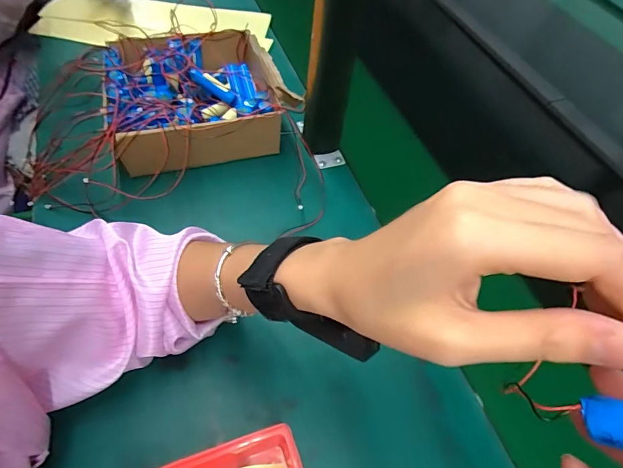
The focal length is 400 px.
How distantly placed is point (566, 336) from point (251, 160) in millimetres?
464

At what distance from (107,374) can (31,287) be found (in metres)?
0.106

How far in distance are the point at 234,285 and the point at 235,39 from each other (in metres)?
0.457

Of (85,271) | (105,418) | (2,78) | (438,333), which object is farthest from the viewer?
(2,78)

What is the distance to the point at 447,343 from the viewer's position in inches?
6.08

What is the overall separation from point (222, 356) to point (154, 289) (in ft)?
0.391

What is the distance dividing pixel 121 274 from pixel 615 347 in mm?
300

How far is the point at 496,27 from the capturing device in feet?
5.933

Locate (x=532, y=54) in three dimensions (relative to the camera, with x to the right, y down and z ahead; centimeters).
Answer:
(99.5, -80.8, 178.9)

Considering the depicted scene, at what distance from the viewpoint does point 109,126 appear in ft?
1.464

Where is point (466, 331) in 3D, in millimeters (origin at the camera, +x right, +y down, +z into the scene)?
(59, 37, 152)

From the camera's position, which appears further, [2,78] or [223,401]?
[2,78]

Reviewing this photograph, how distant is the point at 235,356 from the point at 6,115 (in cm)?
58.3

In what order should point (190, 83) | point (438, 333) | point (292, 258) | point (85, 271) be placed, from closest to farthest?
point (438, 333)
point (292, 258)
point (85, 271)
point (190, 83)

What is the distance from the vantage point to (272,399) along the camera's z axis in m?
0.375

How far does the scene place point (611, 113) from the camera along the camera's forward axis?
1453 millimetres

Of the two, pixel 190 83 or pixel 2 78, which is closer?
pixel 190 83

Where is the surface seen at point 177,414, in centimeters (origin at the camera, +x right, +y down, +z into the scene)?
(-12.1, 16.3, 35.9)

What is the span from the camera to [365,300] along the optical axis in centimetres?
17.9

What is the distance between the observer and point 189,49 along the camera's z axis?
1.838 feet

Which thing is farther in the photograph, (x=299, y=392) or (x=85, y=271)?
(x=299, y=392)

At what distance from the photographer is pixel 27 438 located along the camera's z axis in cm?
25.9

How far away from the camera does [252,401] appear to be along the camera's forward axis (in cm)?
37.3
